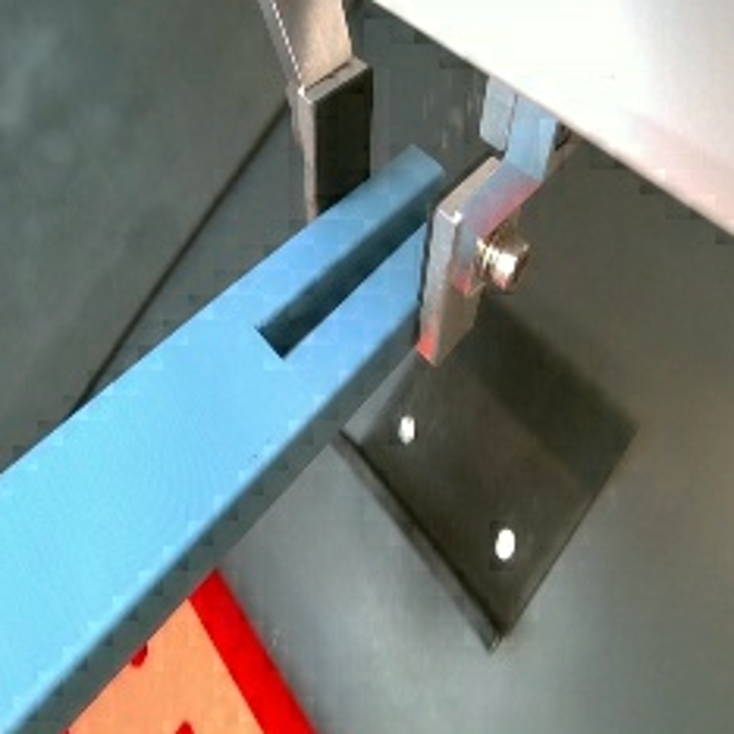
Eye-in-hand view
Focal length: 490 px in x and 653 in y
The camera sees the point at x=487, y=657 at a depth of 269 mm.
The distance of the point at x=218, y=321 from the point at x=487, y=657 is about 216 mm.
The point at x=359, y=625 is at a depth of 295 mm.
